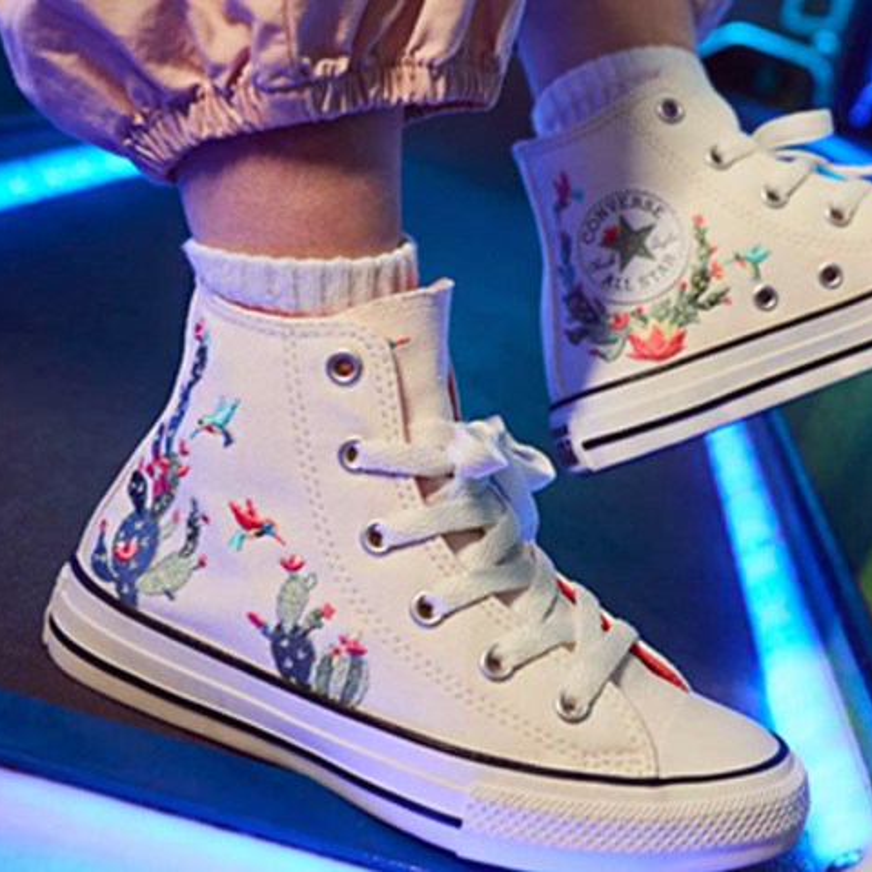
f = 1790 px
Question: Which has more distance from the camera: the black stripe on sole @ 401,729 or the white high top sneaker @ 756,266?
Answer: the white high top sneaker

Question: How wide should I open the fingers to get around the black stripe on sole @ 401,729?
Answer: 0.3 cm

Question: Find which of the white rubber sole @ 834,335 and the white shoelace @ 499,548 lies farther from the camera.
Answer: the white rubber sole

